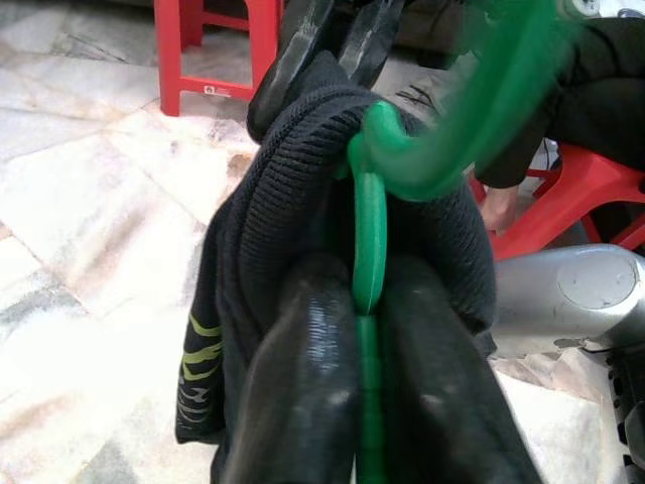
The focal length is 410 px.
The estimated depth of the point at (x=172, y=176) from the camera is 106 centimeters.
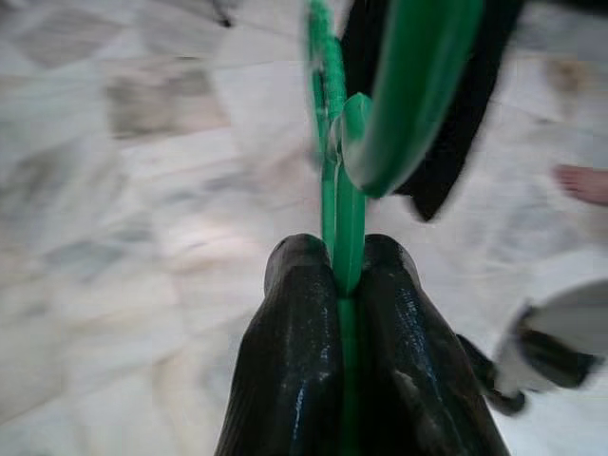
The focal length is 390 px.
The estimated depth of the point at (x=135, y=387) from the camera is 80 centimeters.
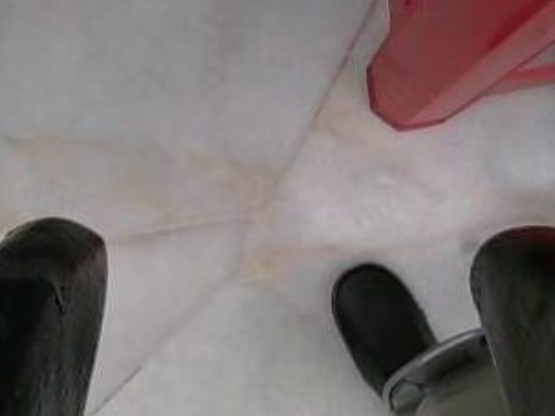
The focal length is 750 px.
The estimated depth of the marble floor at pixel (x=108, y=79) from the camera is 65 centimeters.
